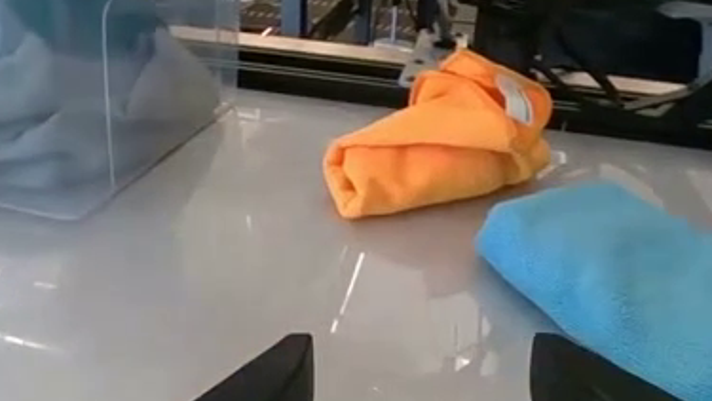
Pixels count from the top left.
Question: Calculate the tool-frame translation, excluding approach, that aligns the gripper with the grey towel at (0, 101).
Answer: 19.3cm left, 2.6cm up

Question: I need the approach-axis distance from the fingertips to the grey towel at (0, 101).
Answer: 20.9cm

